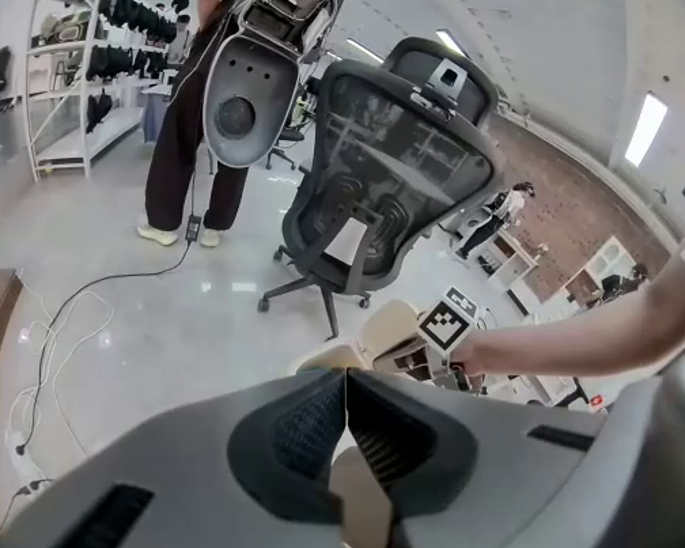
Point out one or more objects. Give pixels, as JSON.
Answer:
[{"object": "person", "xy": [195, 102]}]

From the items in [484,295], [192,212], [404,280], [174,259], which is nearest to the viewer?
[174,259]

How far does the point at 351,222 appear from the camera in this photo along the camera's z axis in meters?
0.618

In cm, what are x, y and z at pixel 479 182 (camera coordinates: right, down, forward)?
(36.0, -23.9, 45.6)

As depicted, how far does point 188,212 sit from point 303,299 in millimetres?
982

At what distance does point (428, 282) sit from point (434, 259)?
25.00 inches

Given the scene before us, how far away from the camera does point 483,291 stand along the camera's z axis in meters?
2.607

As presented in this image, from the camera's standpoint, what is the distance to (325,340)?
3.324ft

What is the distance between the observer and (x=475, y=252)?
11.237 ft

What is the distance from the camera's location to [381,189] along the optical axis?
0.597m

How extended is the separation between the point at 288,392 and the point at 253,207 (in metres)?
1.679

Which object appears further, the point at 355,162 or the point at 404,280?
the point at 404,280

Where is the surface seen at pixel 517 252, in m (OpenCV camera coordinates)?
(2.949, -0.354, 2.850)

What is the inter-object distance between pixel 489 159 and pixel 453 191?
0.422ft

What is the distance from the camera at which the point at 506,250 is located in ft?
10.050

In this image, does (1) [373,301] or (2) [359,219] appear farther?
(1) [373,301]

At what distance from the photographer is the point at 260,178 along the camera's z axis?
6.134ft

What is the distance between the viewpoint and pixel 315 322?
1061 mm
